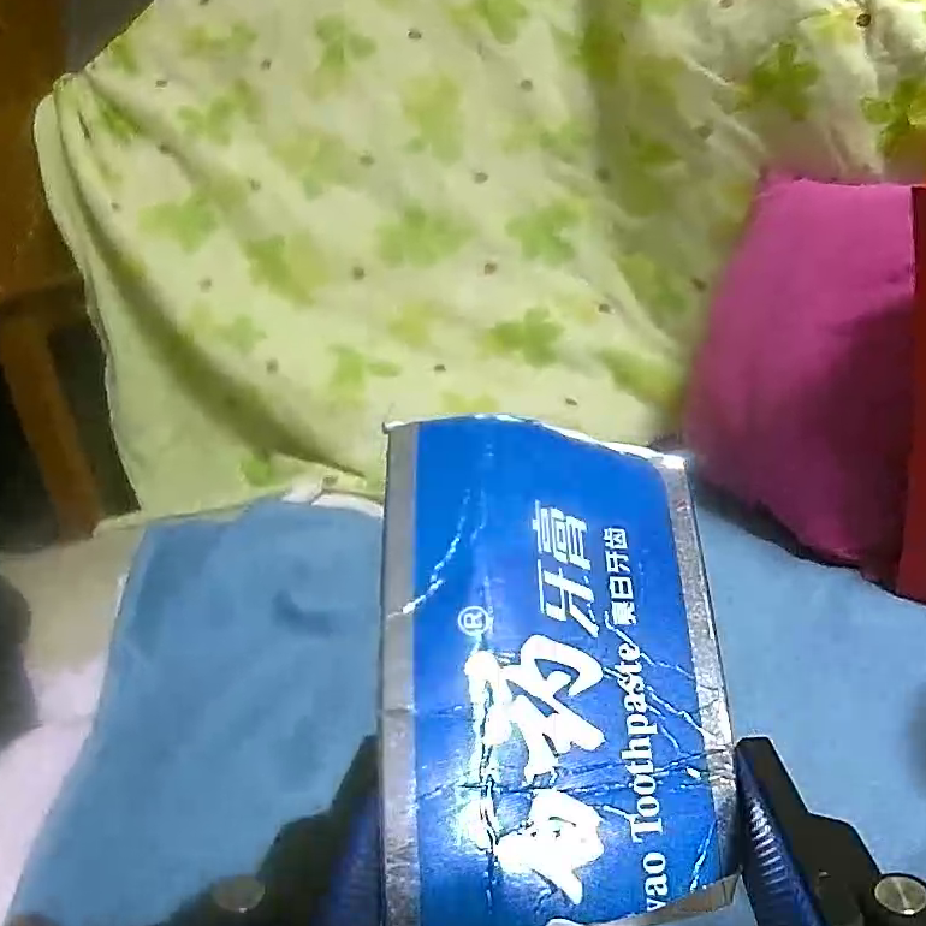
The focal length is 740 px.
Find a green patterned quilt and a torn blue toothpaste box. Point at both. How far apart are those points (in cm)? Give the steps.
Green patterned quilt: pixel (438, 143), depth ≈ 96.8 cm
Torn blue toothpaste box: pixel (558, 772), depth ≈ 10.3 cm
Difference in the image plane ≈ 68.2 cm
Depth difference = 96.8 - 10.3 = 86.5 cm
Total distance = sqrt(difference in the image plane^2 + depth difference^2) = sqrt(68.2^2 + 86.5^2) = 110.2 cm
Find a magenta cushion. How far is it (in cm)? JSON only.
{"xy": [799, 387], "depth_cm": 60.9}
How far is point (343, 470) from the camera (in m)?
0.99
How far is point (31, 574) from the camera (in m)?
0.83
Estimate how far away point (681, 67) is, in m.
0.76
